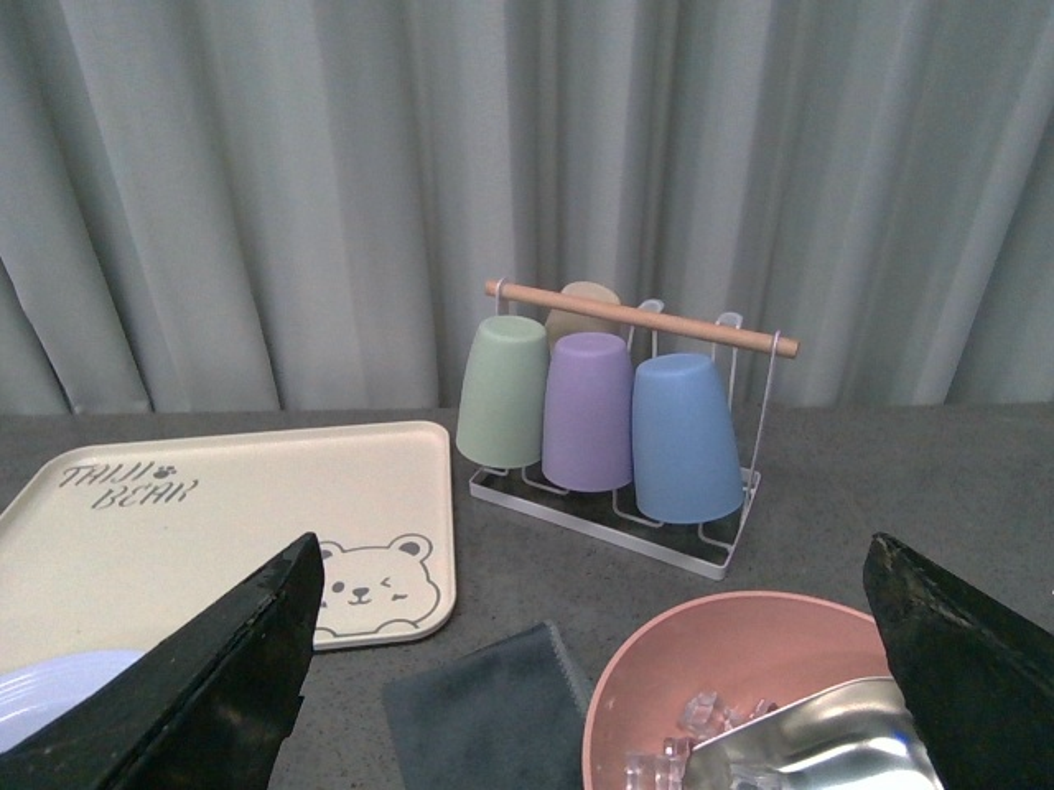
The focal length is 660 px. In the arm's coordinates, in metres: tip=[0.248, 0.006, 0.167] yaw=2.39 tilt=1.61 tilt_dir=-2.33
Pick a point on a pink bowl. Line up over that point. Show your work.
Pink bowl: at (725, 657)
Spot straight below the gripper: below the picture
Offset right in the picture ≈ 0.093 m
Offset up in the picture ≈ 0.172 m
Picture right, in the arm's axes = (cos(yaw), sin(yaw)) = (cos(2.39), sin(2.39)) = (-0.731, 0.683)
Picture up, in the arm's axes = (-sin(yaw), cos(yaw)) = (-0.683, -0.731)
Move = offset right × picture right + offset up × picture up = 0.093 × (-0.731, 0.683) + 0.172 × (-0.683, -0.731) = (-0.185, -0.062) m
New position = tip + move = (0.248, 0.006) + (-0.185, -0.062) = (0.063, -0.056) m
Length of the move = √((-0.185)² + (-0.062)²) = 0.195 m
Already lined up (within 0.02 m)? 0.195 ≥ 0.02, so no
